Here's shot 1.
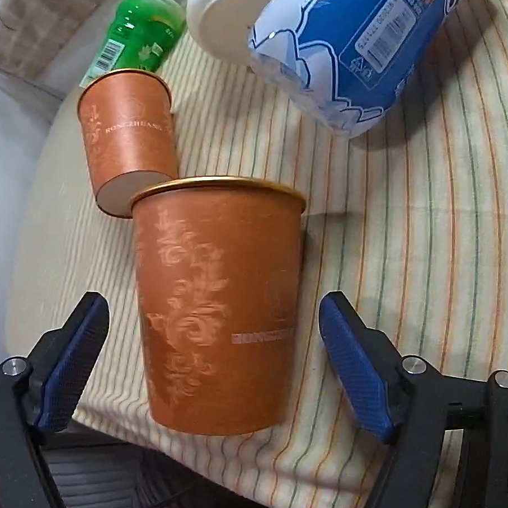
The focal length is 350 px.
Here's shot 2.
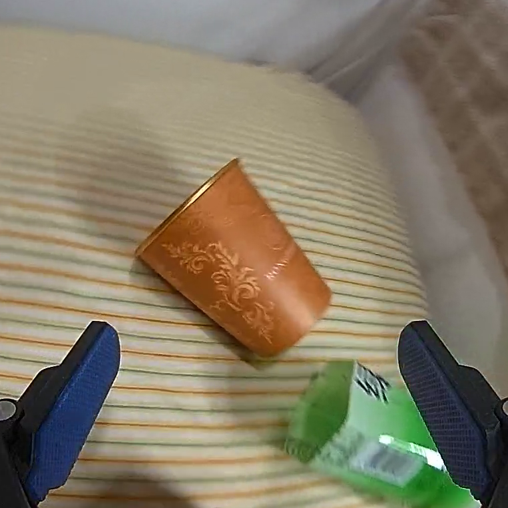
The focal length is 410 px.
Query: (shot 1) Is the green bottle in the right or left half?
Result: left
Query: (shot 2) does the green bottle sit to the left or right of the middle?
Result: right
